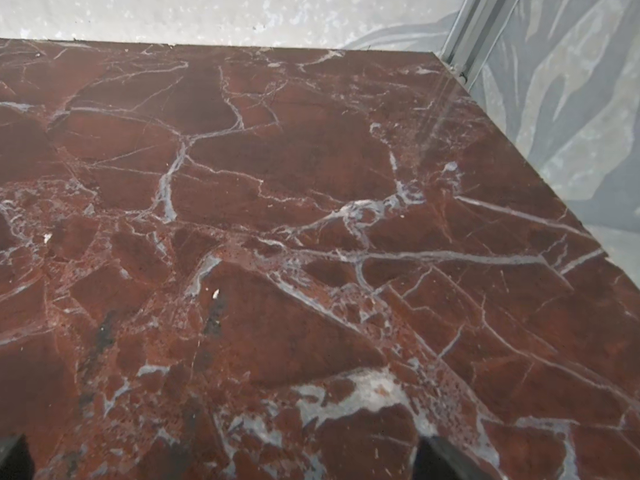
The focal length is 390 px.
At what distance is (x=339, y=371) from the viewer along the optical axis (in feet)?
0.64

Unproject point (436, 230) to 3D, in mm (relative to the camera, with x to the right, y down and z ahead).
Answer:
(69, -6, 277)

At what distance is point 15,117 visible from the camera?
246mm

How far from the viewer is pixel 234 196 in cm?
25.2

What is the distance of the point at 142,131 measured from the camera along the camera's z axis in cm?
27.0

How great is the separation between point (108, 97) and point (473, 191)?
28.4 cm

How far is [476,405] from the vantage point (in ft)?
0.68

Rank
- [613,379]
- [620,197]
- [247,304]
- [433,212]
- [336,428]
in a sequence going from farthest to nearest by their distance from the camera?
[620,197] > [433,212] > [613,379] > [247,304] > [336,428]

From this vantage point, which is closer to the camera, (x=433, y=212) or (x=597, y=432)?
(x=597, y=432)

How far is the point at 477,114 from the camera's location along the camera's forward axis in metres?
0.39

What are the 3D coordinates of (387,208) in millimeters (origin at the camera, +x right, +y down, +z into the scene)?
(40, -19, 280)

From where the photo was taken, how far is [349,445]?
17.6 centimetres

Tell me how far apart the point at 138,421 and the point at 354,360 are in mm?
104

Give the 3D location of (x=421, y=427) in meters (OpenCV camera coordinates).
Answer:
(0.041, 0.076, 0.191)

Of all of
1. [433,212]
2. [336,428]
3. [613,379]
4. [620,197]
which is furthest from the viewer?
[620,197]

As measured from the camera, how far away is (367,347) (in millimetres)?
208

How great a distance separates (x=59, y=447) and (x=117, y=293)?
2.76 inches

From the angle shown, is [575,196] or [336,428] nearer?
[336,428]

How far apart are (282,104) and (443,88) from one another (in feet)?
0.53

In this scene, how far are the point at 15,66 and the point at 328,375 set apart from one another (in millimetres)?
345

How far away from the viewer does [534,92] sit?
1.427 feet

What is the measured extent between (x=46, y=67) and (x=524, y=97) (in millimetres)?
453

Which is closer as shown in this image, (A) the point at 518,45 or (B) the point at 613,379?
(B) the point at 613,379
